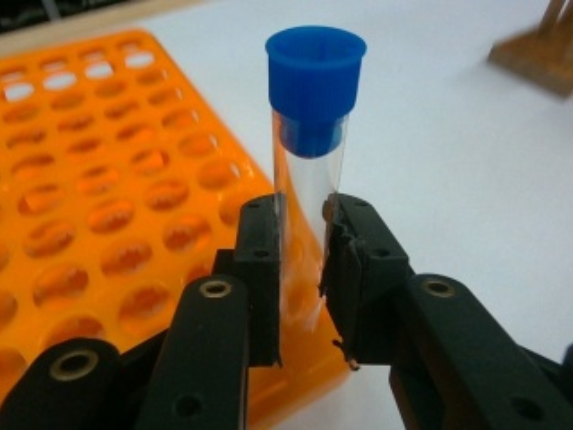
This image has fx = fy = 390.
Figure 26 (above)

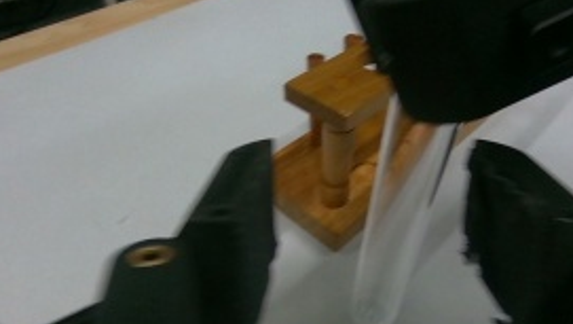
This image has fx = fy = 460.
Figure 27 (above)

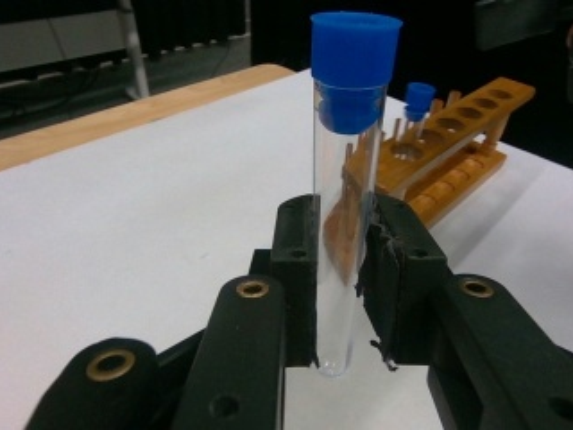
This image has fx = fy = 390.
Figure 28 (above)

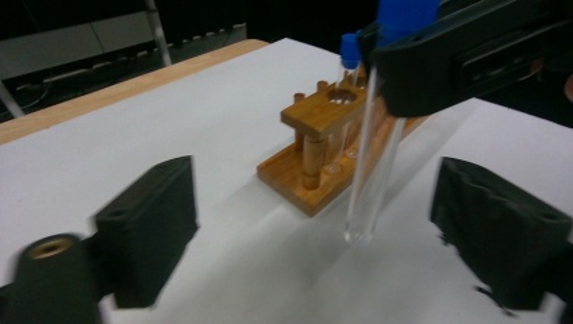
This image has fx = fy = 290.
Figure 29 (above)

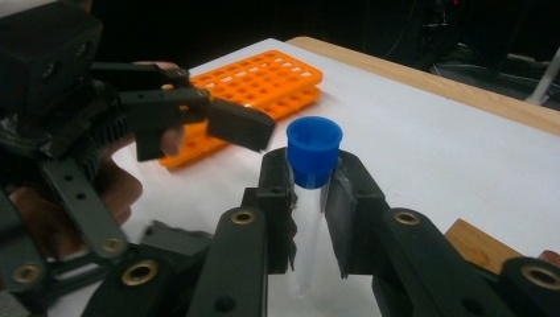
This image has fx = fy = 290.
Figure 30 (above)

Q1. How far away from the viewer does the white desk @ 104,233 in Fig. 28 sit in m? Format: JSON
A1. {"value_m": 0.304}

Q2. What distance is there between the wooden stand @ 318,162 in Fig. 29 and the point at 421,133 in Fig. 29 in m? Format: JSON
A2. {"value_m": 0.164}

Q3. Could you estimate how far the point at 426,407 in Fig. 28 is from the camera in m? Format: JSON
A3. {"value_m": 0.210}

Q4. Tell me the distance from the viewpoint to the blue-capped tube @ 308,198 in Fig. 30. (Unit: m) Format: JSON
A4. {"value_m": 0.086}

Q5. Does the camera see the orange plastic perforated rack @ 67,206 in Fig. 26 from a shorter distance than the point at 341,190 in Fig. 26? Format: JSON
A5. {"value": true}

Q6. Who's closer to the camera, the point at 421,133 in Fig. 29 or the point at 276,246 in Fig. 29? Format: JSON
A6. {"value": "point at 276,246 in Fig. 29"}

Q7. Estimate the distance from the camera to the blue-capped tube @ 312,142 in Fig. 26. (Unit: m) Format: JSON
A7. {"value_m": 0.068}

